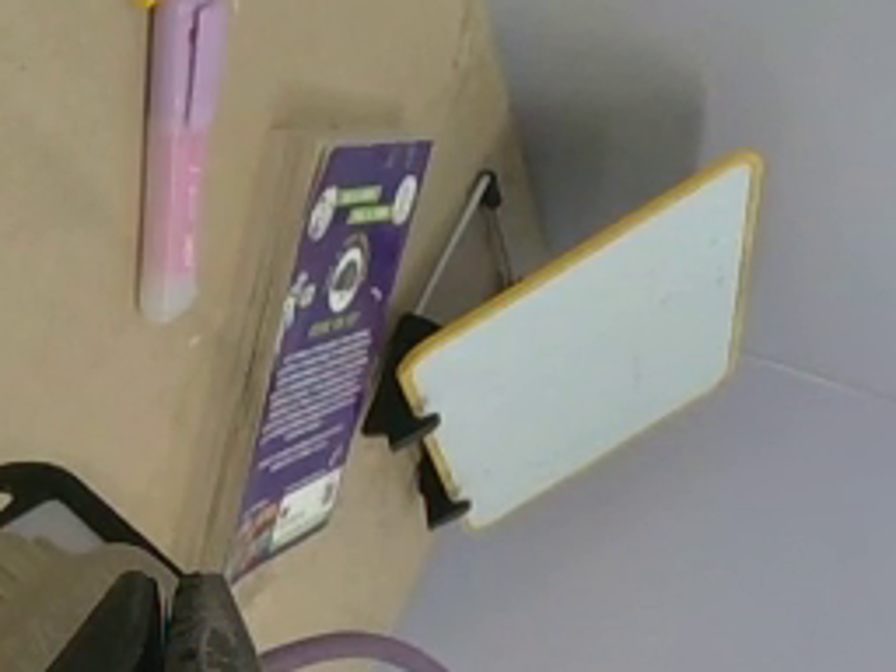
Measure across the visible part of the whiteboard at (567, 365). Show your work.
True span ≈ 21.0 cm
Edges: (429, 449), (746, 258)
Apparent span = √((746 − 429)² + (449 − 258)²) = 370 px
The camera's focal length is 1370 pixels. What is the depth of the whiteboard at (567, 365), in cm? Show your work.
Depth = focal length × true span ÷ apparent span = 1370 × 21.0 ÷ 370 = 77.8 cm
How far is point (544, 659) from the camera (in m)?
0.940
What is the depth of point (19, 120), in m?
0.391
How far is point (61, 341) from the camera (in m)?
0.452
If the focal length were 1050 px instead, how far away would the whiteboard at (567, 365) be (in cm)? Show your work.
Depth = focal length × true span ÷ apparent span = 1050 × 21.0 ÷ 370 = 59.6 cm
